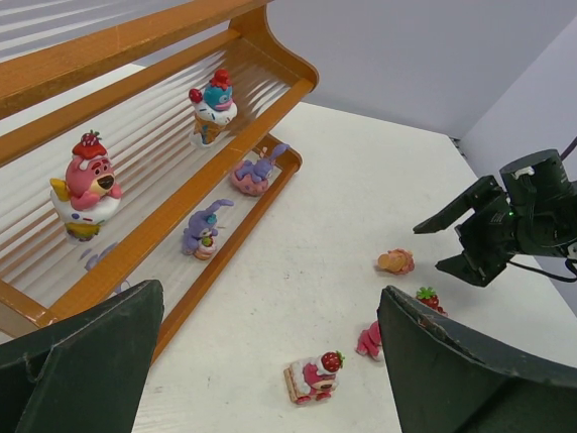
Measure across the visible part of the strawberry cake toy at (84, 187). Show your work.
Physical span ≈ 4.1 cm
Opposite edges: (52, 202), (114, 175)
Span in the image = √((114 − 52)² + (202 − 175)²) = 68 px
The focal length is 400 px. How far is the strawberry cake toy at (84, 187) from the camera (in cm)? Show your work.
Distance = focal length × physical span / span in the image = 400 × 4.1 / 68 = 24.1 cm
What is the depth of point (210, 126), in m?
0.36
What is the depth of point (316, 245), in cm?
60.2
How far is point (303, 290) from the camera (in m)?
0.54
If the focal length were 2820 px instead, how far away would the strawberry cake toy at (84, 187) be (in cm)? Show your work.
Distance = focal length × physical span / span in the image = 2820 × 4.1 / 68 = 170.0 cm
